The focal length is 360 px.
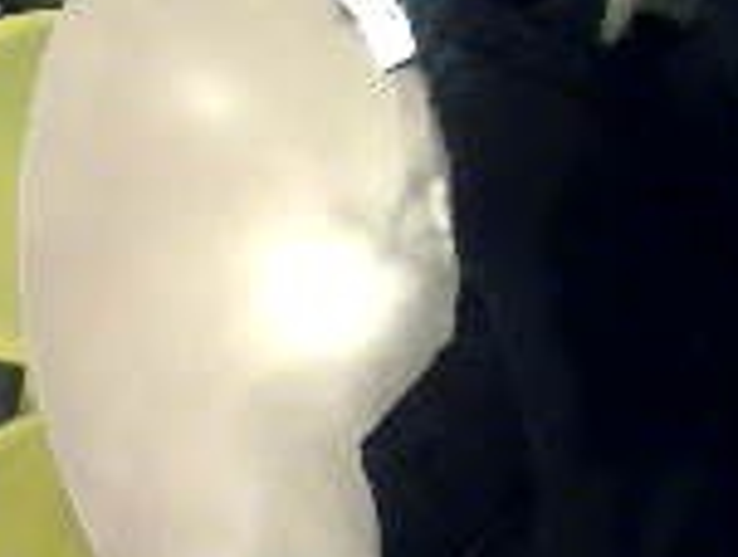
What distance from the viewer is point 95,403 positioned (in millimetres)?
147

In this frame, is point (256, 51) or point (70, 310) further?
point (70, 310)

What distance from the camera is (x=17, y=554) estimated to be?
0.311m

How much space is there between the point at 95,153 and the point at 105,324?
3.59 inches

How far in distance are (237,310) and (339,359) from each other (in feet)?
0.141

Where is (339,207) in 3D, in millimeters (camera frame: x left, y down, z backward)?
(9, -23, -121)

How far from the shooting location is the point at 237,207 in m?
0.130

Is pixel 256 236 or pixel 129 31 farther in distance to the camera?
pixel 129 31

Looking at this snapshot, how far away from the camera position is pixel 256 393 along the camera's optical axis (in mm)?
124

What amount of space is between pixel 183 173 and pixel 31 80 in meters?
0.347

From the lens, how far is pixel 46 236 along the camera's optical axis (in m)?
0.163

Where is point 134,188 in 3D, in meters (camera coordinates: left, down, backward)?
(0.102, -0.046, -0.144)

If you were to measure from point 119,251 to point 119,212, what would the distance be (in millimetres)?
19

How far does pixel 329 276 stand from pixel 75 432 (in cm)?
17.8

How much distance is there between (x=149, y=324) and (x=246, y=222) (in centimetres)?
6.5

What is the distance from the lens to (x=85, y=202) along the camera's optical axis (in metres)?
0.153

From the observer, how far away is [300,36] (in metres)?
0.127

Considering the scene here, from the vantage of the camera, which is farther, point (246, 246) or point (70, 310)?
point (70, 310)

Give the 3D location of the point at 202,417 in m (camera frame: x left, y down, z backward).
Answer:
(0.066, 0.056, -0.129)

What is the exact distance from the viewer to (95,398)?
0.482 ft

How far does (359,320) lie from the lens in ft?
0.384
